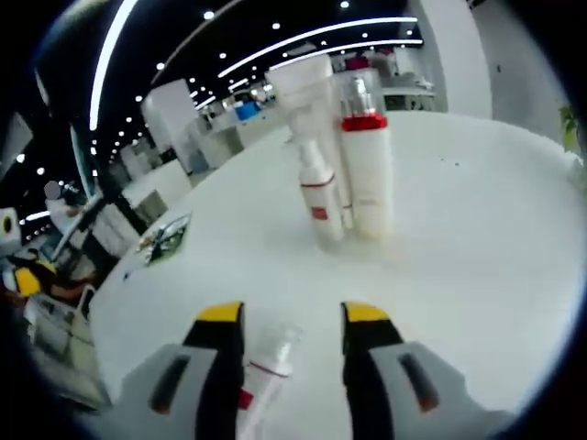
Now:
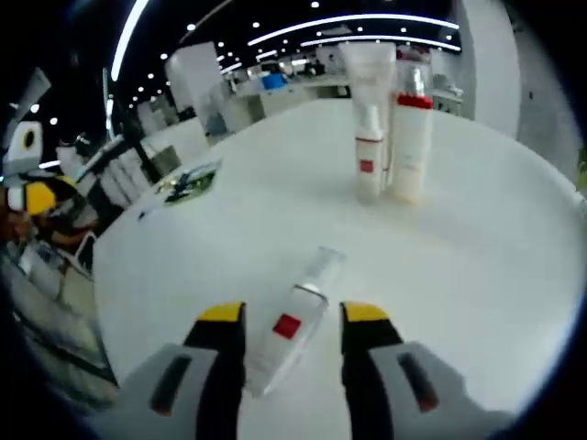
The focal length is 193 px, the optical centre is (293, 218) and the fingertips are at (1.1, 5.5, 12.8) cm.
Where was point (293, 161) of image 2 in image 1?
[255, 208]
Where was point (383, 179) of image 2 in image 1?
[347, 217]
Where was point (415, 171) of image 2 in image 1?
[374, 206]
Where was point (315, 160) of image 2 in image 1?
[278, 203]
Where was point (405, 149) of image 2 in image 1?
[361, 183]
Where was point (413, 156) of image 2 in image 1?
[370, 189]
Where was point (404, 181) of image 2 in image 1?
[365, 218]
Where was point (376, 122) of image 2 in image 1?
[320, 159]
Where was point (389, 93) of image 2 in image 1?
[331, 118]
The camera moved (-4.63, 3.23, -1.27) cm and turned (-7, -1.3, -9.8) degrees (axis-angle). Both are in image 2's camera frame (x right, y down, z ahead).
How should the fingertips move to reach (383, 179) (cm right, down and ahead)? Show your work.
Same point in image 1: (347, 217)
Lens distortion: too large to triangulate
Depth by eye ≈ 21.4 cm
Right of the camera ≈ 11.1 cm
Down from the camera ≈ -4.9 cm
From the fingertips = (right, down, depth) - fingertips = (11.1, -4.9, 21.4) - (1.1, 5.5, 12.8) = (10.0, -10.4, 8.6) cm
Between the fingers? no
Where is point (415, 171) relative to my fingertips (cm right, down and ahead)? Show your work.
Same point in image 1: (374, 206)
Lens distortion: too large to triangulate
Depth by eye ≈ 17.3 cm
Right of the camera ≈ 13.1 cm
Down from the camera ≈ -5.1 cm
From the fingertips = (right, down, depth) - fingertips = (13.1, -5.1, 17.3) - (1.1, 5.5, 12.8) = (12.0, -10.6, 4.5) cm
Between the fingers? no
